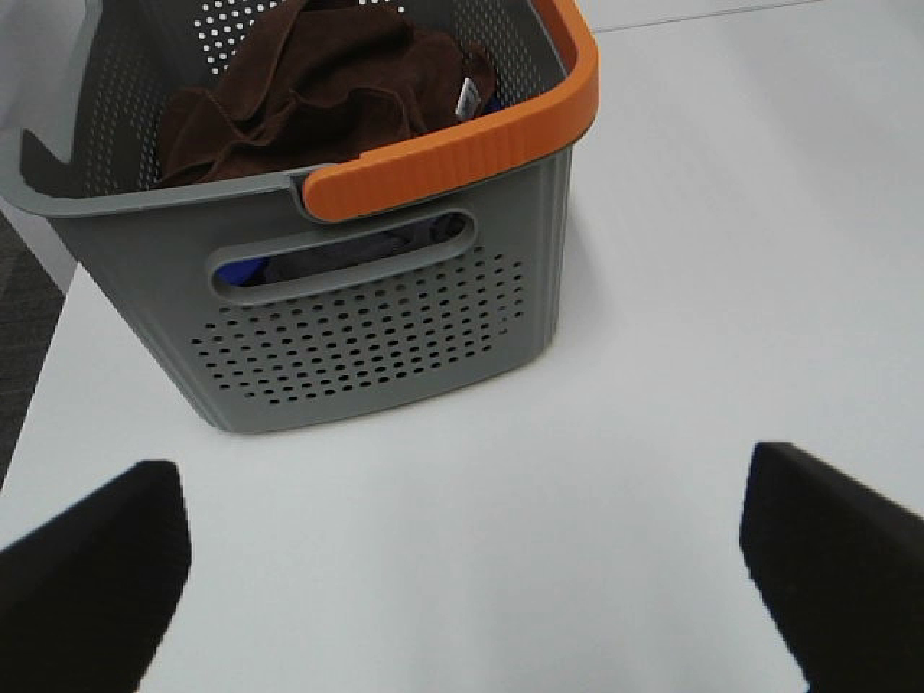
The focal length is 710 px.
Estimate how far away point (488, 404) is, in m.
0.431
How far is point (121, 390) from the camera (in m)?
0.463
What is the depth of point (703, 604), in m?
0.345
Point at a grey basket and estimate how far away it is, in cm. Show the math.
Position in the image: (377, 335)
Edges: (54, 121), (534, 356)
Span in pixels = √((534 − 54)² + (356 − 121)²) = 534 px
True span ≈ 29.3 cm
Depth = focal length × true span / span in pixels = 710 × 29.3 / 534 = 39.0 cm
